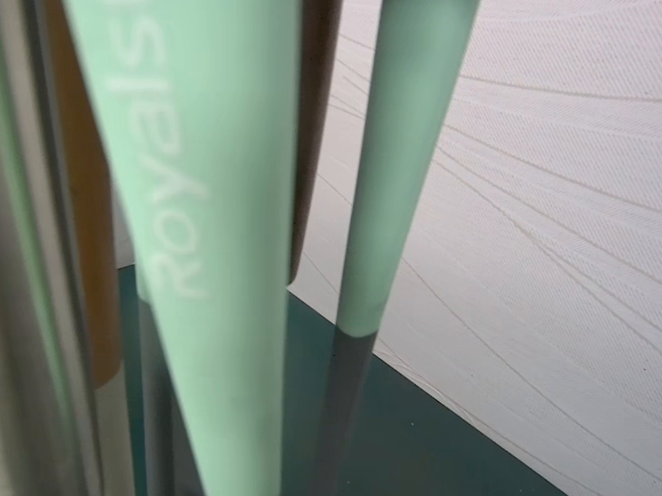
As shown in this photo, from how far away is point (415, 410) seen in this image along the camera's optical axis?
1.722ft

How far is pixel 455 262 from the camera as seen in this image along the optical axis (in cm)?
49.5

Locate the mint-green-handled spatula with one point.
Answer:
[207,240]

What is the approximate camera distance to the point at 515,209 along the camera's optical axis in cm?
44.5

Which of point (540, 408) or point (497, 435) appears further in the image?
point (497, 435)

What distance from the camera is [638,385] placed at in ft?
1.358

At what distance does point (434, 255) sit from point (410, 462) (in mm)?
212

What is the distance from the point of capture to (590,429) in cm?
44.5

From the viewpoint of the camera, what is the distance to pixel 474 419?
0.521m

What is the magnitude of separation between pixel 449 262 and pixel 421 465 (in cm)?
20.5

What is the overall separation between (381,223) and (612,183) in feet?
1.230

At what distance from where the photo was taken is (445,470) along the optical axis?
0.456 m

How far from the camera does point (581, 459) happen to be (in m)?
0.455

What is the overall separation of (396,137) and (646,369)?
1.413ft

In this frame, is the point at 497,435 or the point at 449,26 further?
the point at 497,435

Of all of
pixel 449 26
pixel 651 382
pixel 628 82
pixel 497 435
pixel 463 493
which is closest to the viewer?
pixel 449 26

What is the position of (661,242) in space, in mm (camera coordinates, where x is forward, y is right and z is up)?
(381, 255, 1)

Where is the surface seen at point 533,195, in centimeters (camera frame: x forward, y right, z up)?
(43.2, 18.2, 4.3)
